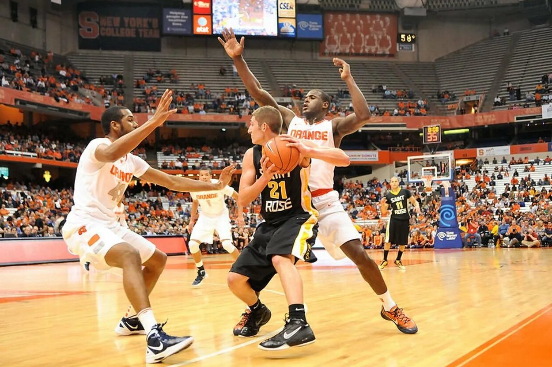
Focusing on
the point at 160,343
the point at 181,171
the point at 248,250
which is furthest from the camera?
the point at 181,171

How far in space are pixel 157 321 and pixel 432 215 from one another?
79.6 feet

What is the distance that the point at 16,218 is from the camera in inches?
925

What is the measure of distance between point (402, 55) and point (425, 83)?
441cm

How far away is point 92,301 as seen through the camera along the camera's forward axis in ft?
26.6

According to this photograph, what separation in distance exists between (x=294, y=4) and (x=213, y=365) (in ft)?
154

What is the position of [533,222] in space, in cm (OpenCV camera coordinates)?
(1075, 162, 2435)

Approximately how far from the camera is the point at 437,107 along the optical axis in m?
47.3

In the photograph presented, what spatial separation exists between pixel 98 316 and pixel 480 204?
2758 centimetres

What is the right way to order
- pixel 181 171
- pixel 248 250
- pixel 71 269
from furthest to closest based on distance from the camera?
pixel 181 171, pixel 71 269, pixel 248 250

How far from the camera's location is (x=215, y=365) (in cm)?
388

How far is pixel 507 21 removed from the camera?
2030 inches

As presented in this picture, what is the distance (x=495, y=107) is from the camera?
4417 cm

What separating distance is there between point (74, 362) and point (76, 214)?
4.16 ft

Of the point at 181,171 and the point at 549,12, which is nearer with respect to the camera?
the point at 181,171

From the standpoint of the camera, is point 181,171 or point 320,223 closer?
point 320,223

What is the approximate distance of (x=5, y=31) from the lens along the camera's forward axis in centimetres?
4003

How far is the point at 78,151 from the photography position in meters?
37.0

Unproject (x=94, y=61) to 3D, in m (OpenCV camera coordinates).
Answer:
(-14.01, -9.40, 44.74)

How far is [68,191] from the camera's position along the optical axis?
32198 millimetres

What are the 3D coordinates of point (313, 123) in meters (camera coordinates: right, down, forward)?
(0.37, -0.59, 5.70)

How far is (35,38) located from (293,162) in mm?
43364

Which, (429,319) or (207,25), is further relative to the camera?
(207,25)
